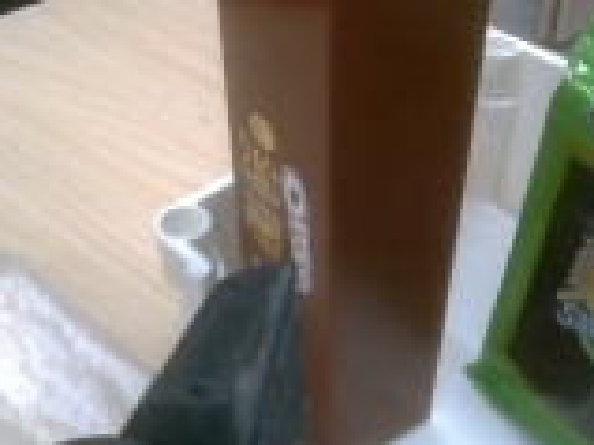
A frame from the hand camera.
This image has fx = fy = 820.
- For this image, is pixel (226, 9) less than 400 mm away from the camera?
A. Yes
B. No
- A.
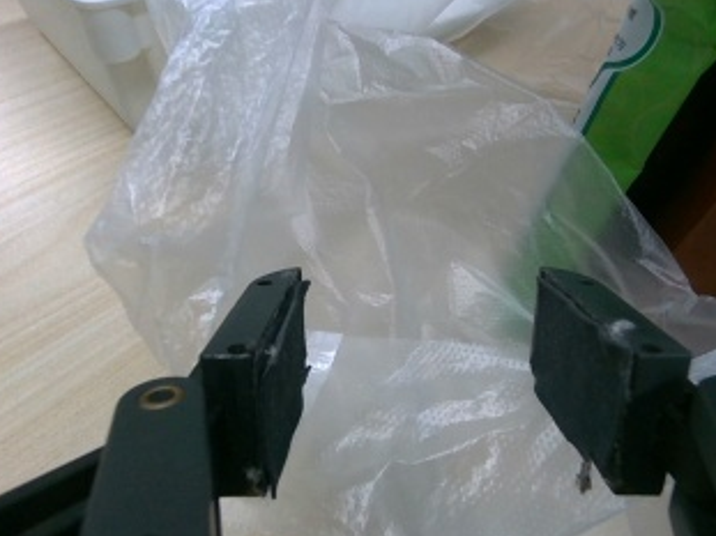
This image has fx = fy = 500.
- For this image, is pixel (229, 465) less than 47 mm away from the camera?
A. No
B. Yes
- A.
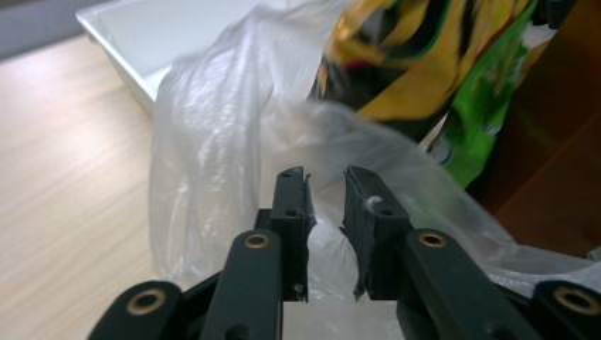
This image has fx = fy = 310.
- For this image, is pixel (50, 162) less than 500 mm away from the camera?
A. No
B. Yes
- B.
